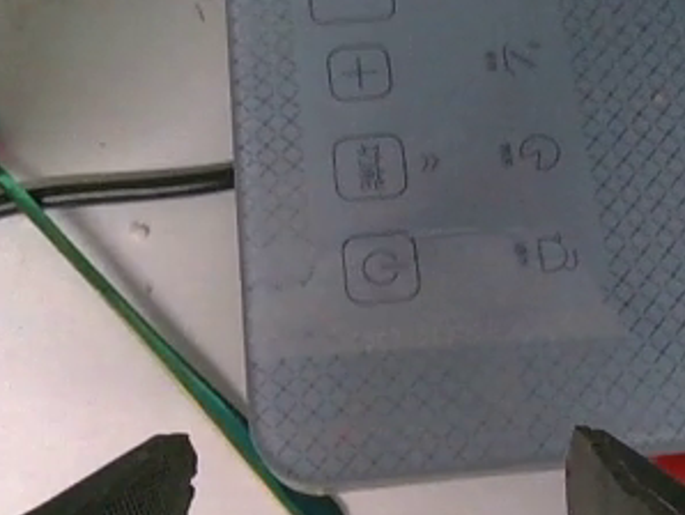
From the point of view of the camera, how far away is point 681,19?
0.751 feet

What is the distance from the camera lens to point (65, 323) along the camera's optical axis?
0.837 ft

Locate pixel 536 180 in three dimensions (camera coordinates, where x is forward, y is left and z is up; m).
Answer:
(0.214, -0.046, 0.018)

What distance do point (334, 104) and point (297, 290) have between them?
0.159ft

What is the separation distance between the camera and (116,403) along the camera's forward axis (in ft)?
0.807

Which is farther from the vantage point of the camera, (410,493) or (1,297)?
(1,297)

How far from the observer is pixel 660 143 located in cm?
21.6

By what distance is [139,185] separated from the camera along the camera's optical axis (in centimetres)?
26.6

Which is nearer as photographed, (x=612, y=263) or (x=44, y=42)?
(x=612, y=263)

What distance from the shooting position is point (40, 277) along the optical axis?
26.1 cm

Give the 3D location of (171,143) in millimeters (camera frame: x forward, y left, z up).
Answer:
(275, 51, 33)

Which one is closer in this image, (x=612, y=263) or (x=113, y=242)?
(x=612, y=263)

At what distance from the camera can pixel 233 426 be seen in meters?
0.239

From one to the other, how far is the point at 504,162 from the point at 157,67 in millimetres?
123

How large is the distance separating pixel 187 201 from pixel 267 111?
0.057 meters

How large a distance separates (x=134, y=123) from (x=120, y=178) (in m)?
0.020

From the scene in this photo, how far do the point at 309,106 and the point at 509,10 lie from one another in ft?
0.186

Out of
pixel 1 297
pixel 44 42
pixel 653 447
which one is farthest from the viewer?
pixel 44 42

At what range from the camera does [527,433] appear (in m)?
0.191

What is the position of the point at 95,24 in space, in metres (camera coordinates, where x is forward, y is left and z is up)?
(0.293, 0.077, 0.072)

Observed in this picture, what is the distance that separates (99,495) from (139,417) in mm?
135

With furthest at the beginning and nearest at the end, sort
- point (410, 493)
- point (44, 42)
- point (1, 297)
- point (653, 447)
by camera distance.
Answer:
1. point (44, 42)
2. point (1, 297)
3. point (410, 493)
4. point (653, 447)

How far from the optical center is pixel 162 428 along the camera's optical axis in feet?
0.796
